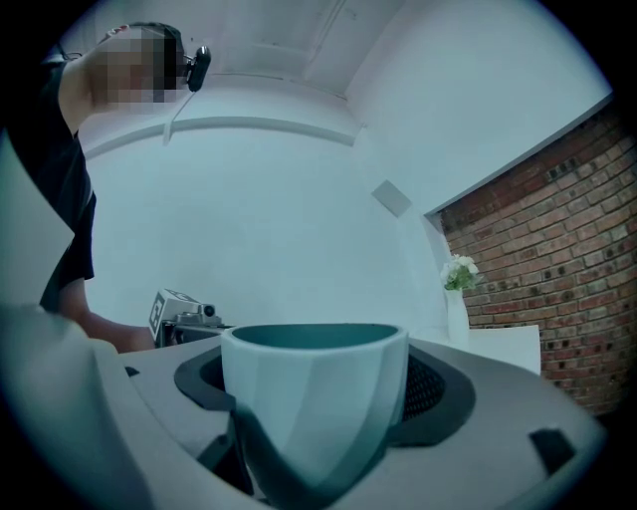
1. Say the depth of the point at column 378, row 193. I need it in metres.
about 0.785m
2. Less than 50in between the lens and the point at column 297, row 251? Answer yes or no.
yes
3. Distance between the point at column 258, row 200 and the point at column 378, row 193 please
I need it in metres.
about 0.637m
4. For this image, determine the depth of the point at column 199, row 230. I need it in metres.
about 0.466m
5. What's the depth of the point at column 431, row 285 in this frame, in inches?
about 26.4in
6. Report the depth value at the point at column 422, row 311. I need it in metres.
about 0.716m
